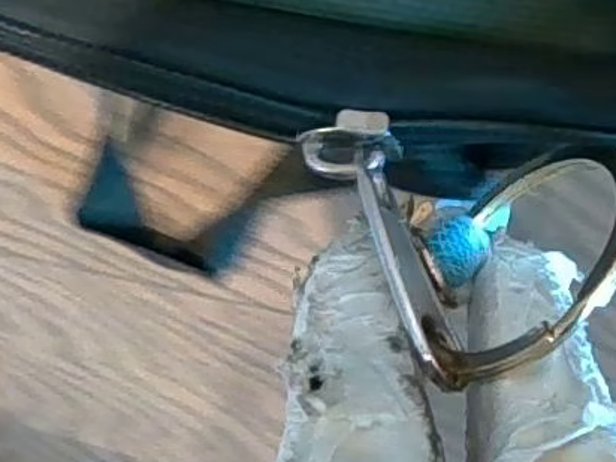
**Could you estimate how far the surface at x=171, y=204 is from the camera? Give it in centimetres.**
35.9 cm.

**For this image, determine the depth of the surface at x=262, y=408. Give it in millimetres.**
390 mm.

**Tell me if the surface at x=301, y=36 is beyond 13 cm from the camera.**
Yes.

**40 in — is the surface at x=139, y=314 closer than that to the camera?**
Yes.

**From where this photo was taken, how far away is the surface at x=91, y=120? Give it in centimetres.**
35.9 cm.

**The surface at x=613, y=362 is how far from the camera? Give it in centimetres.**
31.0 cm.

